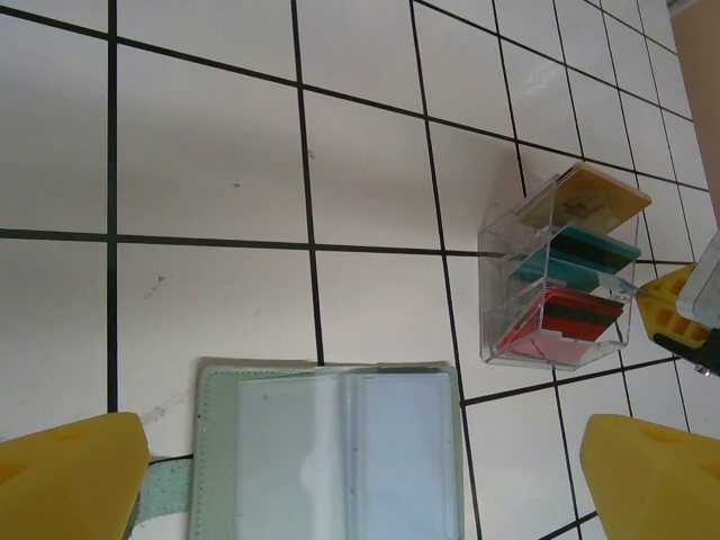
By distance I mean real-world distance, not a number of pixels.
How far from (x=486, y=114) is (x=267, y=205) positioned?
214 mm

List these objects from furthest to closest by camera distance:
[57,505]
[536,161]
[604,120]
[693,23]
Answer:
[693,23]
[604,120]
[536,161]
[57,505]

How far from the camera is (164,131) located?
21.8 cm

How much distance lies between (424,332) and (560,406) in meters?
0.142

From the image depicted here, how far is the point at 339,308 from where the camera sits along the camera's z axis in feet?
0.825

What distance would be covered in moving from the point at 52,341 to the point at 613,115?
0.537 meters

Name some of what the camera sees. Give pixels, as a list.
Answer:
- clear tray (494, 295)

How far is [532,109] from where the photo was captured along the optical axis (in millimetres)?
394

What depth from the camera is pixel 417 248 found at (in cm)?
29.1

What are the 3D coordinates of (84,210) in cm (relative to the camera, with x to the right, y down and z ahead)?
(-11.9, -2.7, 19.3)

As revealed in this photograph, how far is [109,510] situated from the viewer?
0.271ft

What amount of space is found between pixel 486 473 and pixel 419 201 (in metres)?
0.183

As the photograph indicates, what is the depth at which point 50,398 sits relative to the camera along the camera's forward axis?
0.174 m

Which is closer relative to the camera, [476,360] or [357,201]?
[357,201]

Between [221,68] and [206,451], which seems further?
[221,68]

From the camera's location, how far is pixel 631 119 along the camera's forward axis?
1.636 ft

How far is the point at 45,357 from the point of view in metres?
0.176

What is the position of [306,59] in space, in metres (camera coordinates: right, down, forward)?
(-0.032, -0.131, 0.272)
